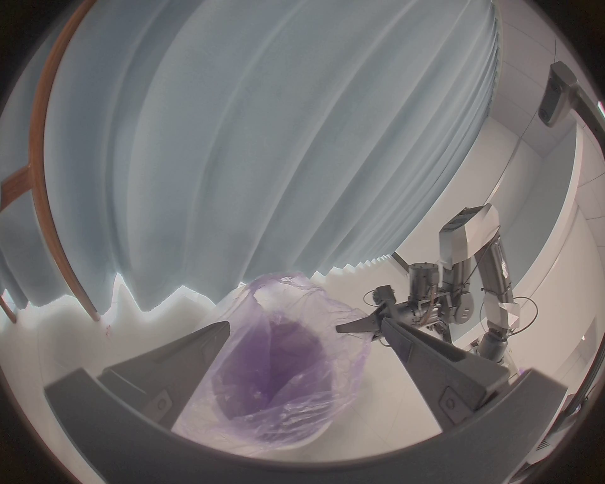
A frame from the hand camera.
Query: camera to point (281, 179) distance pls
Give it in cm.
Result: 25.4
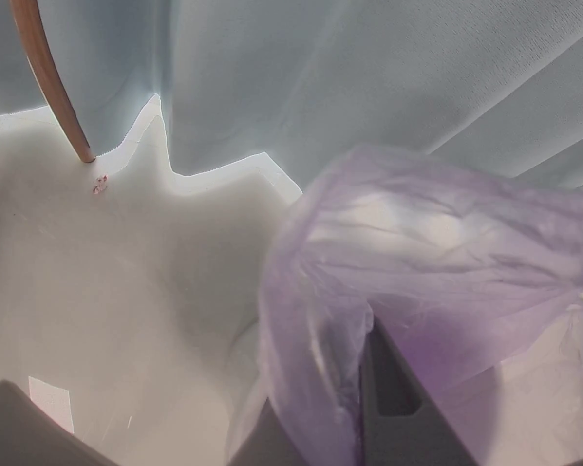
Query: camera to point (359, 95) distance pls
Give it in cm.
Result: 21.6
